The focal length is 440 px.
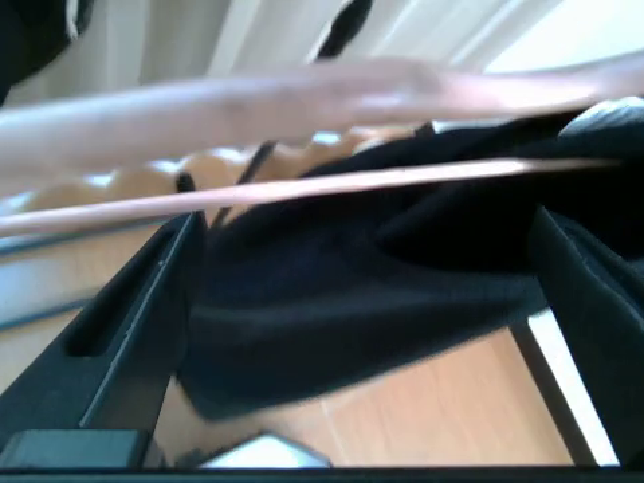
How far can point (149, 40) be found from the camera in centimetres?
78.6

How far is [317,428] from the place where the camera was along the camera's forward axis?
116.1 centimetres

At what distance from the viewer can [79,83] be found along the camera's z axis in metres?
0.827

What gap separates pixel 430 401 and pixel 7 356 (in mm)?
1117

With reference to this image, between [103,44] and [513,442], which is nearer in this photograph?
[103,44]

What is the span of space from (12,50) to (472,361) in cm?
147.5

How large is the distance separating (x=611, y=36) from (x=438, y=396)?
3.823 ft

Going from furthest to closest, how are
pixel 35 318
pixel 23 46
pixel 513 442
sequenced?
pixel 513 442, pixel 35 318, pixel 23 46

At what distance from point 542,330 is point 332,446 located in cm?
84.3

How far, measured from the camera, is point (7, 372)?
0.916m

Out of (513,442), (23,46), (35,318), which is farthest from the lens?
(513,442)

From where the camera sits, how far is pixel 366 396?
49.36 inches

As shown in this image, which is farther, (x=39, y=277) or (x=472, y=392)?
(x=472, y=392)

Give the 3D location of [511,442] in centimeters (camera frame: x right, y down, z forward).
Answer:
(63.4, 67.0, 140.8)

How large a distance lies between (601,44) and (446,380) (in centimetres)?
110.2

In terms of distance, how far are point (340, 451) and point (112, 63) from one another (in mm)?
1060

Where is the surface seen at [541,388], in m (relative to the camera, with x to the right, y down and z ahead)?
(0.797, 0.534, 1.531)

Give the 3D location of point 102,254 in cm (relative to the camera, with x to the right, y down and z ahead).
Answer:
(-54.4, 3.2, 108.9)

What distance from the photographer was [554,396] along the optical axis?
58.78 inches

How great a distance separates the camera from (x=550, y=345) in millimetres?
1468

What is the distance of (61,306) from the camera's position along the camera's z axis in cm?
100.4

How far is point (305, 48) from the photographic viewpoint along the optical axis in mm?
935

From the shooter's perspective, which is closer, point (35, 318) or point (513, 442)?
point (35, 318)
